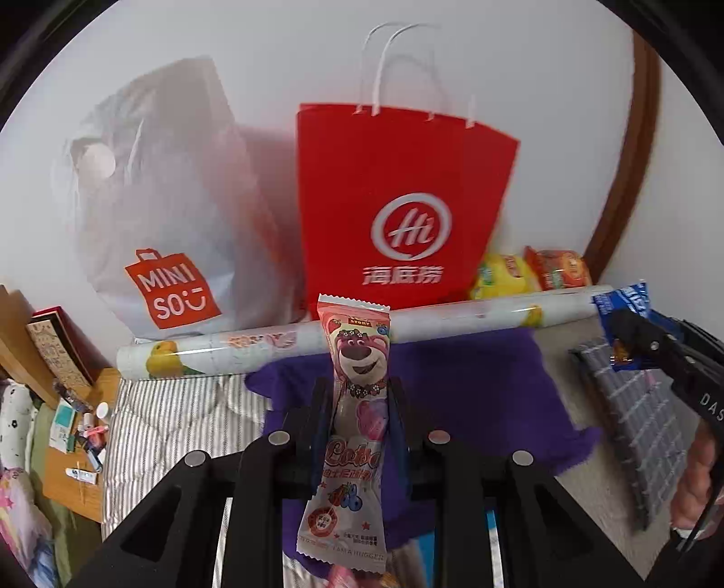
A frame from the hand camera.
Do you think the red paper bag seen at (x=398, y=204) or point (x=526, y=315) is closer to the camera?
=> the red paper bag seen at (x=398, y=204)
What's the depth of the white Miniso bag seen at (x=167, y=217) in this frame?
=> about 17.9 cm
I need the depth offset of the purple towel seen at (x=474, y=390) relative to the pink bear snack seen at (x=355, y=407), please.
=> about 21.1 cm
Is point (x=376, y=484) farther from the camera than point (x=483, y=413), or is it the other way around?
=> point (x=483, y=413)
